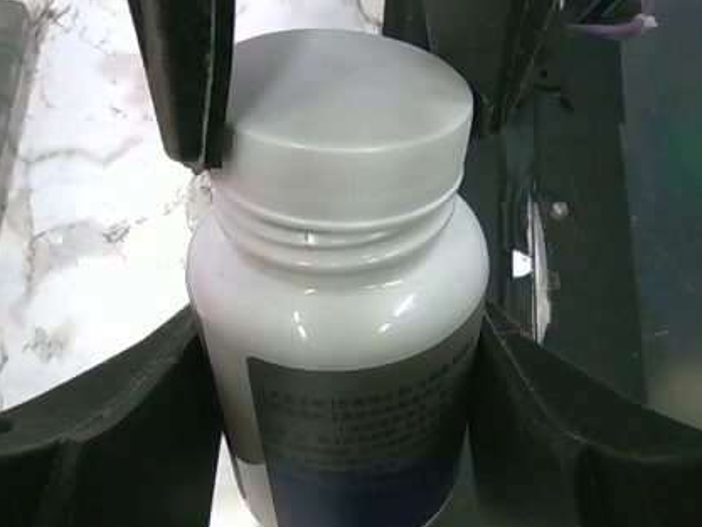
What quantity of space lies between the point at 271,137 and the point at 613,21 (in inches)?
17.14

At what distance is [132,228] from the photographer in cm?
33.1

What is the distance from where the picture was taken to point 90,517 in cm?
7.7

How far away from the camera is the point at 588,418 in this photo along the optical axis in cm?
7.9

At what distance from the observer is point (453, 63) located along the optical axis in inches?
3.76

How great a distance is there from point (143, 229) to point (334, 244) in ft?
0.876

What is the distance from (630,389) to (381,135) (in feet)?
1.038

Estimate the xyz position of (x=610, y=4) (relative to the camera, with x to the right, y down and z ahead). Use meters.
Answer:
(0.183, -0.183, 0.446)

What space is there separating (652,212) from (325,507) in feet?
1.108

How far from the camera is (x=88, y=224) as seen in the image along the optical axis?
1.076 feet

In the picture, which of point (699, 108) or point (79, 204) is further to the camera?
point (699, 108)

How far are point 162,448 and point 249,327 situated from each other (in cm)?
2.4

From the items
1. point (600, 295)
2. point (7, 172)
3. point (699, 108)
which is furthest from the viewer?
point (699, 108)

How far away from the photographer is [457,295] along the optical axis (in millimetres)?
97

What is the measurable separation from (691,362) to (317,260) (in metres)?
0.340

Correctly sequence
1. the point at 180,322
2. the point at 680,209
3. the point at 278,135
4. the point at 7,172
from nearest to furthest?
the point at 278,135
the point at 180,322
the point at 7,172
the point at 680,209

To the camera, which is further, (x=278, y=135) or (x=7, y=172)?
(x=7, y=172)

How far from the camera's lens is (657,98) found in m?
0.422

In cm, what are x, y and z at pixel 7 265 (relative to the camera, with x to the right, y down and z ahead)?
(-16.1, 0.0, 31.5)

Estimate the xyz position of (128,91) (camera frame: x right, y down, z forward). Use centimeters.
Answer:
(-12.0, -9.3, 35.6)

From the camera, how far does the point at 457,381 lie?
4.32 inches

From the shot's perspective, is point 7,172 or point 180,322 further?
point 7,172

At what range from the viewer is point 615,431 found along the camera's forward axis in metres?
0.073
